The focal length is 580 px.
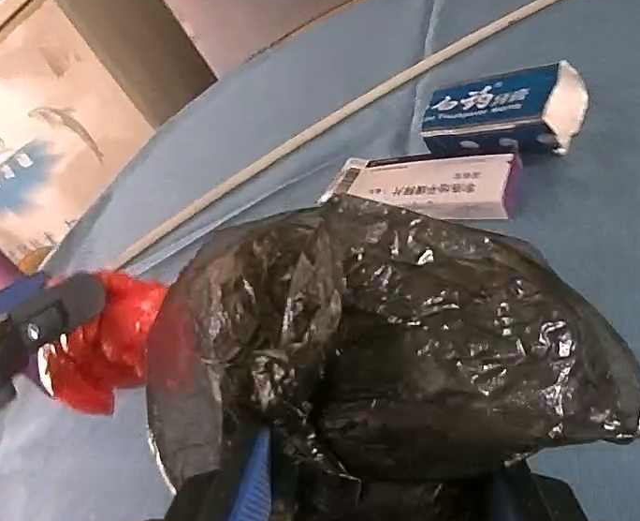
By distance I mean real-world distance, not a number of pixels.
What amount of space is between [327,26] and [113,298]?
0.539m

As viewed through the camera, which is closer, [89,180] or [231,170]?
[231,170]

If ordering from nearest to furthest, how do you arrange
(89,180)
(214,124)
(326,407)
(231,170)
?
1. (326,407)
2. (231,170)
3. (214,124)
4. (89,180)

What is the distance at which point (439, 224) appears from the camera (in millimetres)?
118

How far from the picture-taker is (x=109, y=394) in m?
0.224

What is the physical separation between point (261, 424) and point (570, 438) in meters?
0.059

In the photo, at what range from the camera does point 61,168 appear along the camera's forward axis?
122.8 centimetres

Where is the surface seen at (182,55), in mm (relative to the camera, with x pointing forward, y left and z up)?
(1187, 306, 447)

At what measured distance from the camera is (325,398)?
0.106 m

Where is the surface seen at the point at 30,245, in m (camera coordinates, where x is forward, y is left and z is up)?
(1.455, 0.805, 0.046)

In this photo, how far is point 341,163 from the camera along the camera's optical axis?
0.419 metres

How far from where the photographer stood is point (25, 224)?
1.394m

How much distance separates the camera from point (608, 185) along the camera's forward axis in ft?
0.894

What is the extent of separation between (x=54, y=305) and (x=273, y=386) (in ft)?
0.396

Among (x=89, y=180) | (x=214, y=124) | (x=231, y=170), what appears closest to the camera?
(x=231, y=170)

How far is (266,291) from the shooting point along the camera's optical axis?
11.9cm

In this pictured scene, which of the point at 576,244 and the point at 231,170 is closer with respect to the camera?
the point at 576,244

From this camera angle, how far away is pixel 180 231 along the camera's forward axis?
0.478 meters

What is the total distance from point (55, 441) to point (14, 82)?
3.231ft

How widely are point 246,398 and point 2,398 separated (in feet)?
0.287

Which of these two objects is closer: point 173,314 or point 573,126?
point 173,314

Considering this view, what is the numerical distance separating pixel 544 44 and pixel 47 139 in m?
1.106

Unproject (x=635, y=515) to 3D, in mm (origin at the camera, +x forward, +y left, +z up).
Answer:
(164, -108, -89)
